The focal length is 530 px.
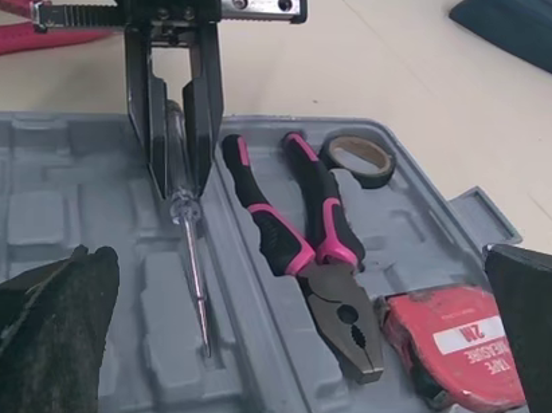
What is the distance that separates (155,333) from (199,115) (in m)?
0.092

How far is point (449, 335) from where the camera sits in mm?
218

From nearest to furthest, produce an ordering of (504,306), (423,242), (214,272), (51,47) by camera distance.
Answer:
(504,306), (214,272), (423,242), (51,47)

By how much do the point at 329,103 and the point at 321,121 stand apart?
0.229 feet

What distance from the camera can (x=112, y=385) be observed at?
17.7cm

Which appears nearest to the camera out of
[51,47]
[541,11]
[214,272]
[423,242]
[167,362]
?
[167,362]

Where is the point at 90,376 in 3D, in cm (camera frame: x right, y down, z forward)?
(-2.9, 2.6, 8.2)

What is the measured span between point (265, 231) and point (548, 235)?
199 mm

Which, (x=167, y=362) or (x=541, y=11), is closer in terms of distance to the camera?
(x=167, y=362)

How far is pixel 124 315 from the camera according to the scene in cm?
20.2

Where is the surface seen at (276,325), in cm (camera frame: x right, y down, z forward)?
(0.0, 4.7, 21.1)

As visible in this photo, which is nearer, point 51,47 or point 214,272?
point 214,272

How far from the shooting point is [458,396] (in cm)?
20.1

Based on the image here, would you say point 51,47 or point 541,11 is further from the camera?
point 541,11

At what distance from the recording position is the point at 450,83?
47.9 centimetres

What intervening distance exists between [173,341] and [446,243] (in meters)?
0.155

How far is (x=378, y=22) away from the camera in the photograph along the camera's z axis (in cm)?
55.1

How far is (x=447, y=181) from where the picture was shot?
35.5 cm

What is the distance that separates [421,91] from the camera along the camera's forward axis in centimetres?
45.0

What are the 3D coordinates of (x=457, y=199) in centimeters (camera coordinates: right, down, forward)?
(9.9, -0.4, 29.3)

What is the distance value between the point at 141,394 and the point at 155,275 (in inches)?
1.90

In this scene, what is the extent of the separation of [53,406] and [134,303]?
0.474 ft

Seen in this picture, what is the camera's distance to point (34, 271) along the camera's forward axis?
0.079 m
